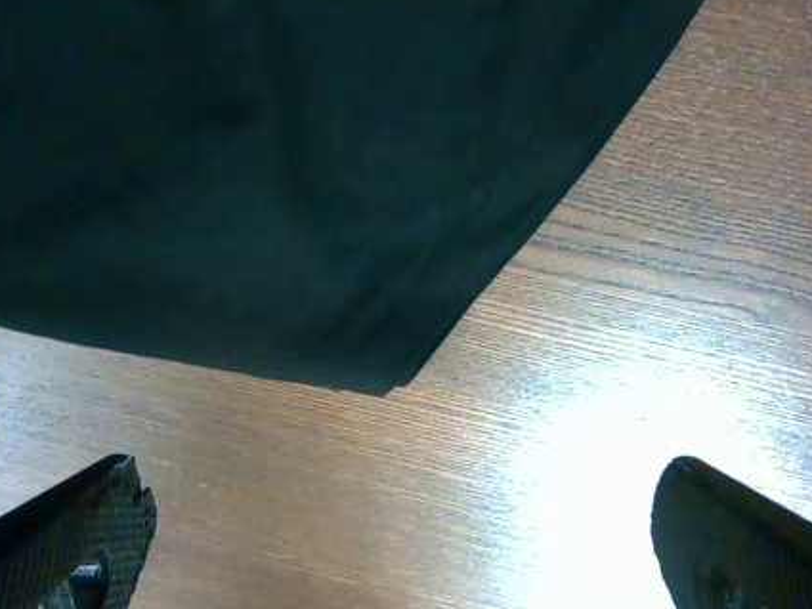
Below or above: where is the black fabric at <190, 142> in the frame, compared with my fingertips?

Above

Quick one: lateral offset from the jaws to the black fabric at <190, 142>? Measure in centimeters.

Left: 8.0 cm

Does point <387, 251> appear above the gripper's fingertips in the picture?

Yes

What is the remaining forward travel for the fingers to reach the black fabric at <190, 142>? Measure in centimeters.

16.0 cm

